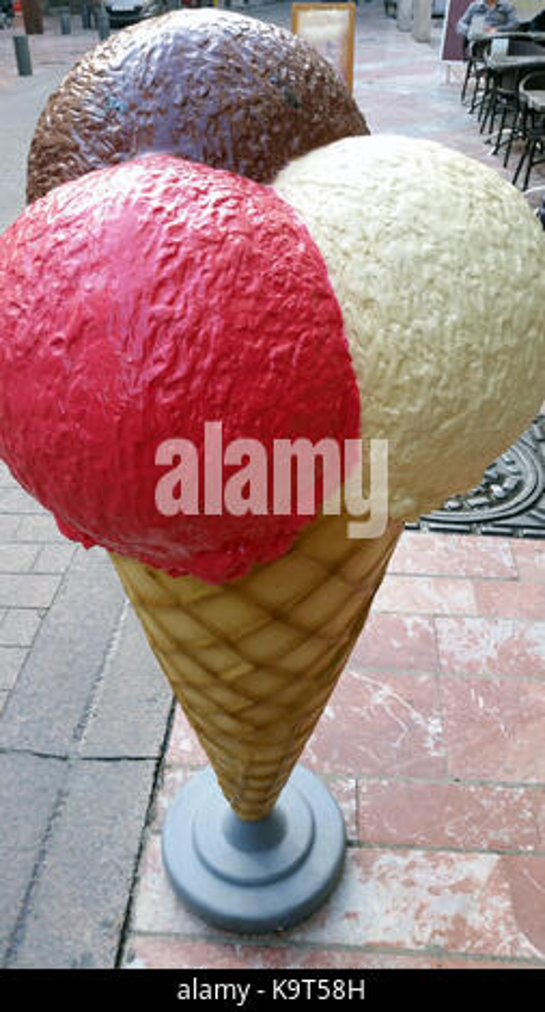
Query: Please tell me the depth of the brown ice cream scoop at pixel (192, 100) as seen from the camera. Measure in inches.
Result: 62.4
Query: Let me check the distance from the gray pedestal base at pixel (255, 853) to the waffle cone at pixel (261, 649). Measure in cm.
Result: 108.8
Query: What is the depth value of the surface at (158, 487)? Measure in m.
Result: 1.494
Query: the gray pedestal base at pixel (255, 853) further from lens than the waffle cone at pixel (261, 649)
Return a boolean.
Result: True
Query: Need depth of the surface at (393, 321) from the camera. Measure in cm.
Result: 152.4
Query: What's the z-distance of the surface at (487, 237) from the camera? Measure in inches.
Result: 61.9
